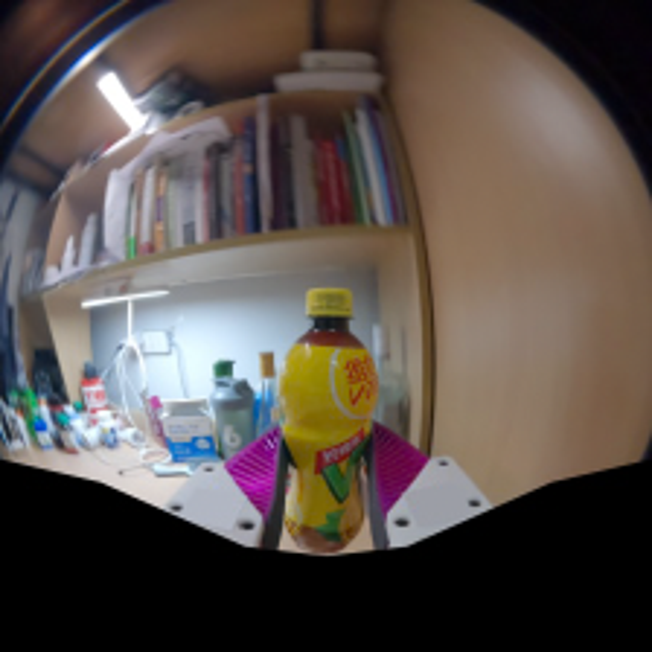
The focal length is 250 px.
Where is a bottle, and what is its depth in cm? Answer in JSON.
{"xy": [327, 438], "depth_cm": 10.1}
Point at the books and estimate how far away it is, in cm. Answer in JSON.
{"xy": [277, 181], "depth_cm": 38.9}
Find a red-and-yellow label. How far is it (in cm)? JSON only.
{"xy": [333, 382], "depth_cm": 9.9}
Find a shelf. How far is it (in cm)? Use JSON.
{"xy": [234, 257], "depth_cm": 43.5}
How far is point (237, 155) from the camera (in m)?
0.394
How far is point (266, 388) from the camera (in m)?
0.467
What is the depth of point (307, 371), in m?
0.101
